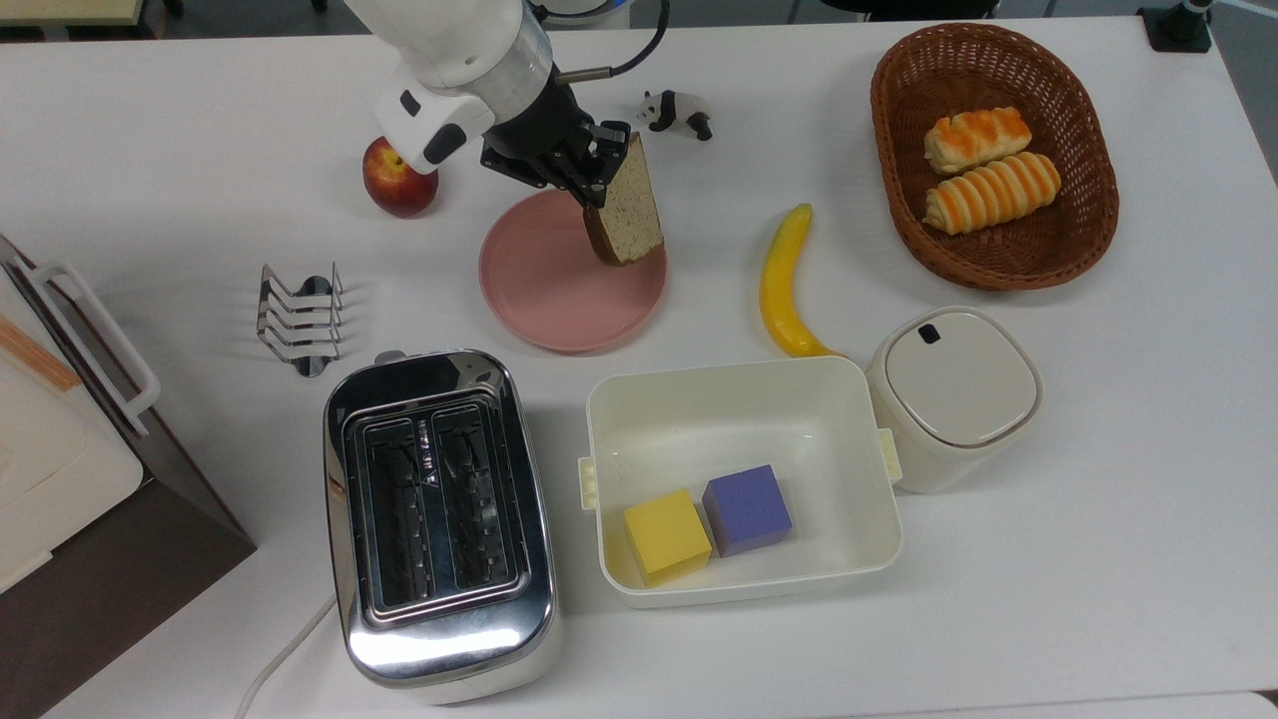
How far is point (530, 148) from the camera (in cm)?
65.0
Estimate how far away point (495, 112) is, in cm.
59.7
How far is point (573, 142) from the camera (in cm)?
68.2
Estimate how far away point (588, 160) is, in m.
0.740
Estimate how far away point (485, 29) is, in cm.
54.4
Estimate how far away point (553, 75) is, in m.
0.630
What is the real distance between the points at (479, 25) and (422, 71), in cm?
5.2
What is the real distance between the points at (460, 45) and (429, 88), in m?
0.051
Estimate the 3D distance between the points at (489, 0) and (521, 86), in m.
0.064
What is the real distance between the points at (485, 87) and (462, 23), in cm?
5.3
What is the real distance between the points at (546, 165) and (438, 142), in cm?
13.4
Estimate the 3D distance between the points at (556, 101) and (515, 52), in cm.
7.1
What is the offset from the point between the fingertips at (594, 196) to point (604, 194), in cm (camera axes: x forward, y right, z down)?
-1.9, 1.0, 0.2
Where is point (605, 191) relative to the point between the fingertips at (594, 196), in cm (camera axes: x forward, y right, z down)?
-1.9, 1.0, -0.1
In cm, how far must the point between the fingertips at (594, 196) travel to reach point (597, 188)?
3.2
